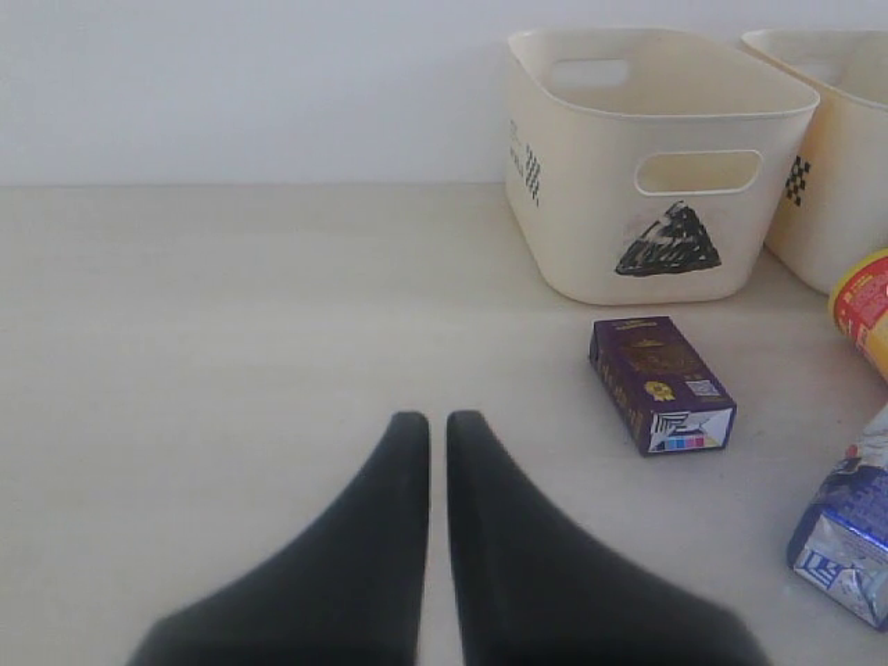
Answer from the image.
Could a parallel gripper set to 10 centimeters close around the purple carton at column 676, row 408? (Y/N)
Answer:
Y
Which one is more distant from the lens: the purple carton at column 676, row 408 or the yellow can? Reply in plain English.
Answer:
My answer is the yellow can.
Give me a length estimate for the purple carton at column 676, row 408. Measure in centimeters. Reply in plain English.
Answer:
9.1 centimeters or so.
